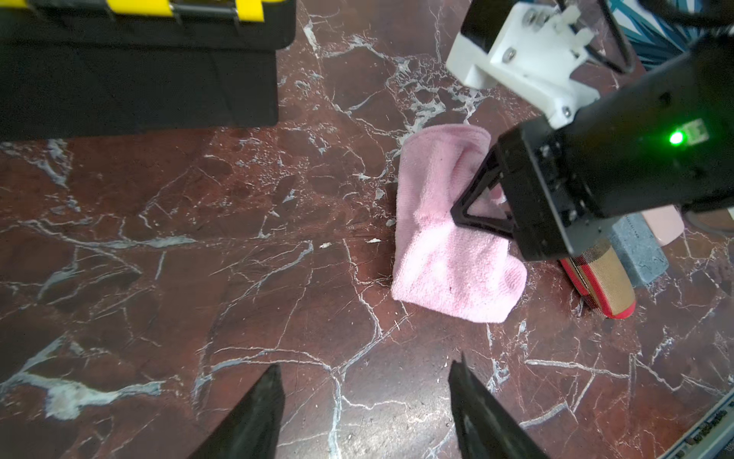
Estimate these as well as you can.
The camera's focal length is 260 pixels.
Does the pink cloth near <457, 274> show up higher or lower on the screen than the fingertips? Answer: higher
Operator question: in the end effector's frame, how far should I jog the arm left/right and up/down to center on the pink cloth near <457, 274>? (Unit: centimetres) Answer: right by 8.2 centimetres and down by 5.2 centimetres
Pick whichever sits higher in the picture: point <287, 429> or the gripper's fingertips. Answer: the gripper's fingertips
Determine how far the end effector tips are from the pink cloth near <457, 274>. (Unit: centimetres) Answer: 15.9 centimetres
